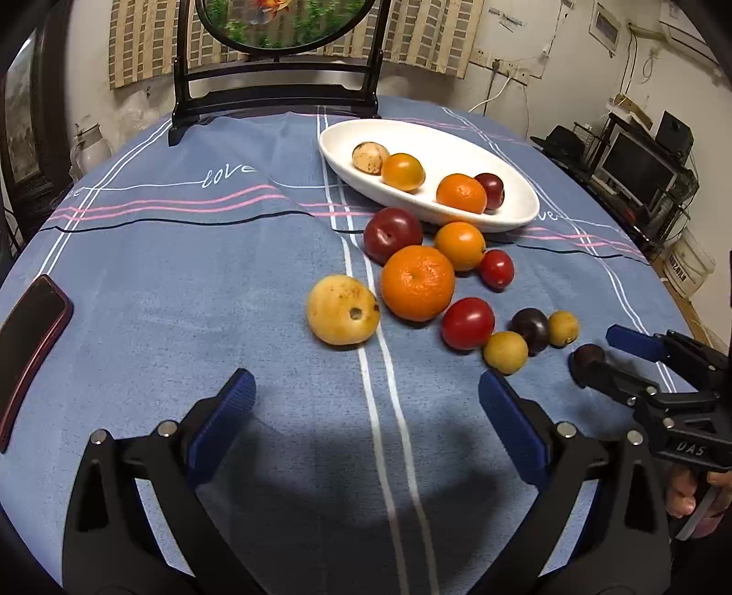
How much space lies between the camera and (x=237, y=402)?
9.1 cm

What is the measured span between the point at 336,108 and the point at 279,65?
0.166 m

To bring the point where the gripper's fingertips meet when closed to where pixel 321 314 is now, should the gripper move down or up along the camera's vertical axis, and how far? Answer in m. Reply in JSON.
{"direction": "up", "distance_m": 0.023}

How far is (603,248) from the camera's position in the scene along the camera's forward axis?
0.915ft

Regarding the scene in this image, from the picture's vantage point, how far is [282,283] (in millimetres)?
174

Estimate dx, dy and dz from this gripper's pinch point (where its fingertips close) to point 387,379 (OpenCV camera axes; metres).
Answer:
(0.012, 0.012, 0.012)

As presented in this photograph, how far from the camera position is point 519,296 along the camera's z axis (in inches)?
7.97

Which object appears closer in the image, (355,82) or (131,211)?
(131,211)

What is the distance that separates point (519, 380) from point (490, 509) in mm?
82

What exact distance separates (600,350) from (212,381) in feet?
0.819

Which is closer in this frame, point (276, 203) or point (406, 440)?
point (406, 440)

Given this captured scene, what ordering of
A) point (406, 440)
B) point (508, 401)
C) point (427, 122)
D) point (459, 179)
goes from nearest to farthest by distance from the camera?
point (508, 401)
point (406, 440)
point (459, 179)
point (427, 122)

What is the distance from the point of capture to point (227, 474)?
9.5 cm

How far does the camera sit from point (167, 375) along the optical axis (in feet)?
0.393

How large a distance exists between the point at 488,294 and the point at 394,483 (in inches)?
5.91

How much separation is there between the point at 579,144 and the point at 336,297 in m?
1.421

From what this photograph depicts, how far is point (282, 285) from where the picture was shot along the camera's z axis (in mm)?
173

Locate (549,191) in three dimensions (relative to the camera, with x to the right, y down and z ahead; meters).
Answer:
(0.295, -0.159, 0.360)

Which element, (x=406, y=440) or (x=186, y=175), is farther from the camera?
(x=186, y=175)

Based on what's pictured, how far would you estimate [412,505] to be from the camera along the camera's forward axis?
0.325 feet

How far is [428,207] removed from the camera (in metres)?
0.198

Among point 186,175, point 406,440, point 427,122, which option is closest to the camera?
point 406,440

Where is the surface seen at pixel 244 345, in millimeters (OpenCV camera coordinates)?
(-66, 30, 141)

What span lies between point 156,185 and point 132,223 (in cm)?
7.0

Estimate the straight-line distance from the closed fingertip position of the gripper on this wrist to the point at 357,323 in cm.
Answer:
2.1

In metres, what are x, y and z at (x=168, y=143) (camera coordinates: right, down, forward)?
(-0.309, -0.230, 0.313)

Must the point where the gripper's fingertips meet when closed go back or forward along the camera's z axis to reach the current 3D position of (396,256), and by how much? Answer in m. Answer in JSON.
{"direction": "forward", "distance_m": 0.033}
